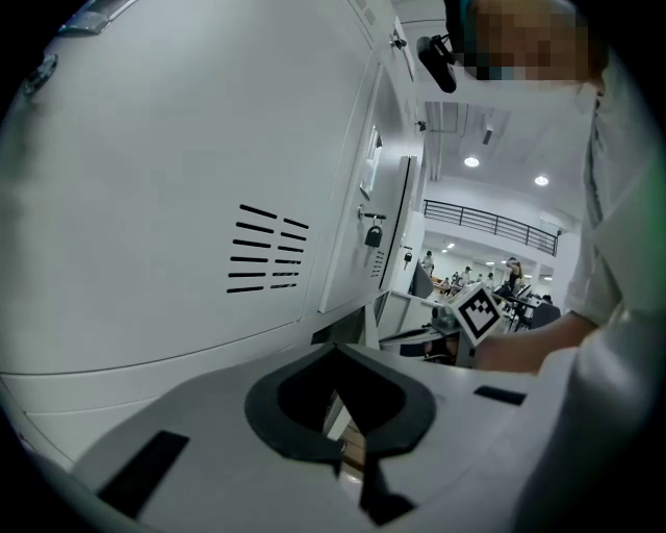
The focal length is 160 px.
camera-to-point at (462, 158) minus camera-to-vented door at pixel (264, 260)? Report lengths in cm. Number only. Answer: 362.2
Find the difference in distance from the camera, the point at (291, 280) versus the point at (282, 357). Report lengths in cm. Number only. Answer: 6.5
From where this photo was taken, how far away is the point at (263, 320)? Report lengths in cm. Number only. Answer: 12.5
